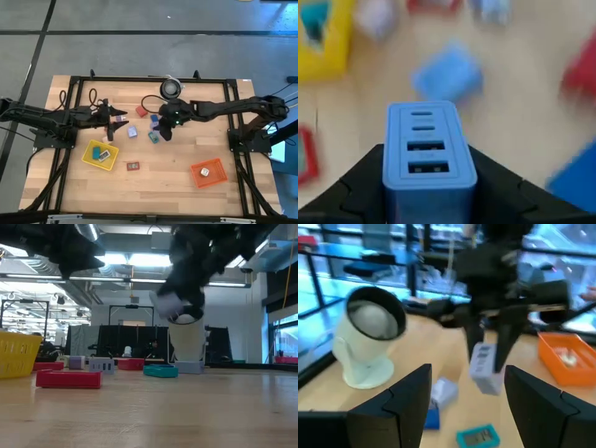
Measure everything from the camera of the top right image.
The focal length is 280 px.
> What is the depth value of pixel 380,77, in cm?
31.1 centimetres
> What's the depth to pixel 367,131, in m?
0.285 metres
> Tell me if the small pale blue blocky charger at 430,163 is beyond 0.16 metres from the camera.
No
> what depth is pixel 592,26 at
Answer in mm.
277 millimetres
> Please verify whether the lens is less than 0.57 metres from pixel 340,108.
Yes
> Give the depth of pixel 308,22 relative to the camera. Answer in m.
0.341 metres
